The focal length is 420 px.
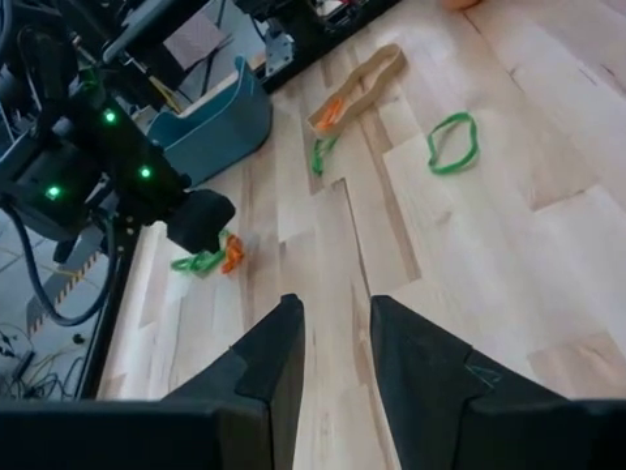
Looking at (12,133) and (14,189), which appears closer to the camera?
(14,189)

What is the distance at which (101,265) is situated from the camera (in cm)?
282.8

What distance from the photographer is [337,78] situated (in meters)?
0.566

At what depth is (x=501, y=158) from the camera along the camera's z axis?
13.36 inches

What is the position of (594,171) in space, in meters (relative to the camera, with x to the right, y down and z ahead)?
(0.189, -0.043, 0.289)

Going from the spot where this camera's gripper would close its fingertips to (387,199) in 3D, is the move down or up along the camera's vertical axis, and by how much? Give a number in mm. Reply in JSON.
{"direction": "up", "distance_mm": 53}

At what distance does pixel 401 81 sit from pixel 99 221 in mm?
350

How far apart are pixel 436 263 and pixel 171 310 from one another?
0.317 metres

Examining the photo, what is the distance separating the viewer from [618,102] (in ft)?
1.006

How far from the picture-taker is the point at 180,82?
3886mm

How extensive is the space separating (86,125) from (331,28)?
406mm

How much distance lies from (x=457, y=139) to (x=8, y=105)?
379 mm

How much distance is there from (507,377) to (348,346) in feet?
0.875

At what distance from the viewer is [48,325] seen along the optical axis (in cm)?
277.7

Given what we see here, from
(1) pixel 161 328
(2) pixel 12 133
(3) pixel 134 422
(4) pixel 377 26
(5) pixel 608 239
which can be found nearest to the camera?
(3) pixel 134 422

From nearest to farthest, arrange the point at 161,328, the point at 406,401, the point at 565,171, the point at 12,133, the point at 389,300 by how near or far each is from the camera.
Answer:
the point at 406,401, the point at 389,300, the point at 565,171, the point at 12,133, the point at 161,328

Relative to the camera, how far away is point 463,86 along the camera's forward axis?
412mm

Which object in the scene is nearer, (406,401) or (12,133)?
(406,401)

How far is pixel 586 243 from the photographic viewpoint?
0.870ft

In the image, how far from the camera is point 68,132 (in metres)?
0.339

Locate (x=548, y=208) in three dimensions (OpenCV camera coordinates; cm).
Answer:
(16.1, -1.8, 29.3)

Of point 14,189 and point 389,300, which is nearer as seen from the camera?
point 389,300

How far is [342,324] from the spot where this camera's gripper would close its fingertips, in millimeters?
236

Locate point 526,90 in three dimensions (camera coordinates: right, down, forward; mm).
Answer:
(181, -122, 363)

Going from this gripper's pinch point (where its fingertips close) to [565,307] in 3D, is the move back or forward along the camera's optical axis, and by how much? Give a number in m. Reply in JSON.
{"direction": "forward", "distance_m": 0.142}

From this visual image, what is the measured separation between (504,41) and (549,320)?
292mm

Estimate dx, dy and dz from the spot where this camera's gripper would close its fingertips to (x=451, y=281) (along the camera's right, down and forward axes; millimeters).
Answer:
(92, 13, 195)
